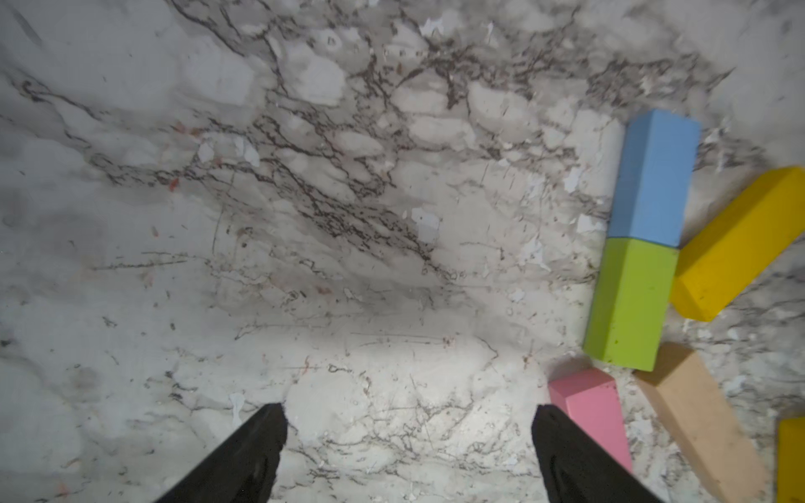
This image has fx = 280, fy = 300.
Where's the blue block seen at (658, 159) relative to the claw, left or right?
right
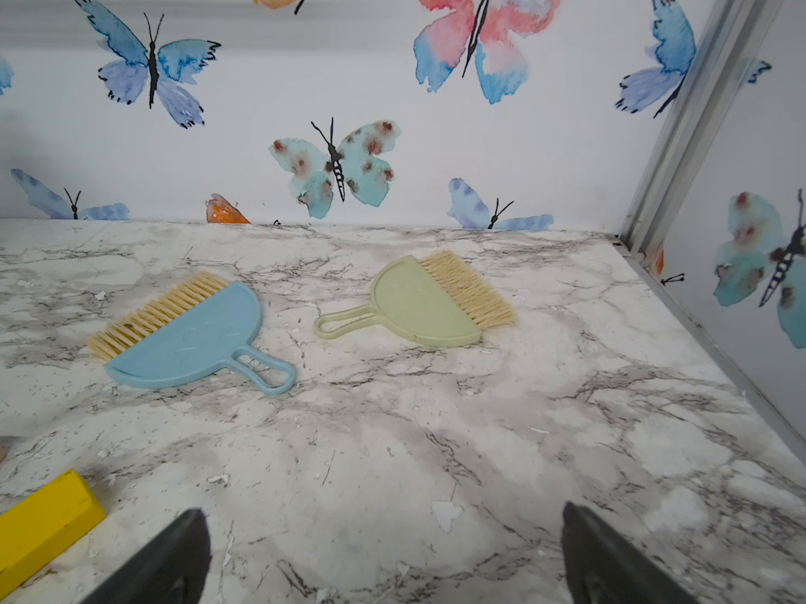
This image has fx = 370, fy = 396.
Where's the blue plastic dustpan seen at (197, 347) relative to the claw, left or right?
left
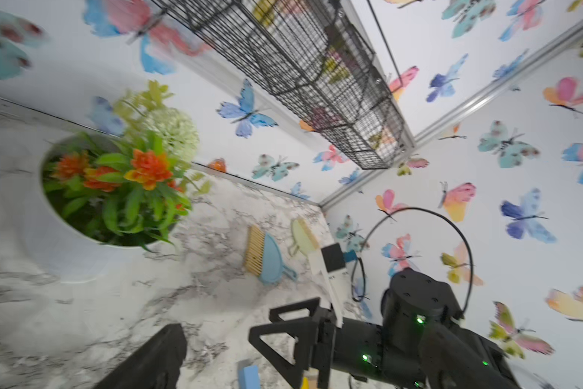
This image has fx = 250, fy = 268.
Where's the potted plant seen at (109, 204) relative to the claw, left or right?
left
